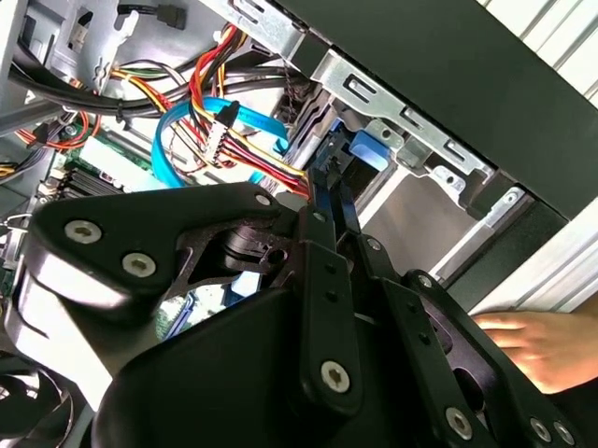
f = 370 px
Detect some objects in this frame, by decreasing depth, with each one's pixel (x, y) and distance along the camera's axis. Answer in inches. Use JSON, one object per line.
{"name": "green circuit board", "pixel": [72, 156], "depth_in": 11.7}
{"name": "black cable connector", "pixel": [175, 17], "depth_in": 10.4}
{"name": "black cable connector", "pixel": [41, 134], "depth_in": 9.9}
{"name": "black cable", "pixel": [278, 82], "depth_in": 8.8}
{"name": "black cable", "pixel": [70, 97], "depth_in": 8.6}
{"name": "black cable", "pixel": [24, 62], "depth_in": 7.1}
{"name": "black cable connector", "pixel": [227, 116], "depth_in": 5.9}

